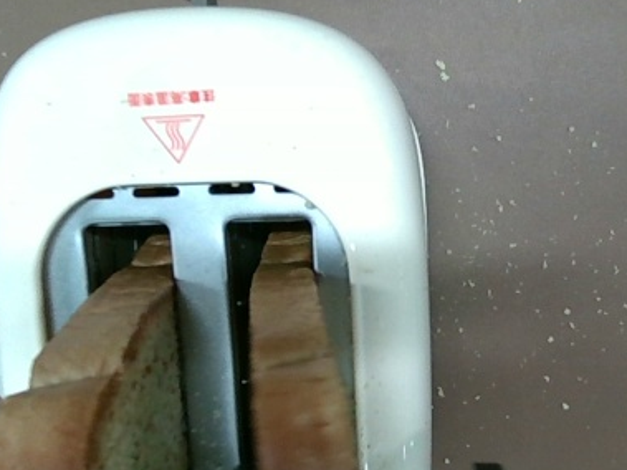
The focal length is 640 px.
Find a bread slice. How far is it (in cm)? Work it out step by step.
Pixel: (301, 439)
Opposite edges: (254, 443), (354, 435)
Apparent span = sqrt((354 - 254)^2 + (443 - 435)^2) = 100 px
Physical span ≈ 1.9 cm
Depth = focal length * physical span / apparent span = 640 * 1.9 / 100 = 12.2 cm
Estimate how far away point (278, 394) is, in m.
0.127
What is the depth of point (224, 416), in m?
0.193
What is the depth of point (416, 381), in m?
0.195
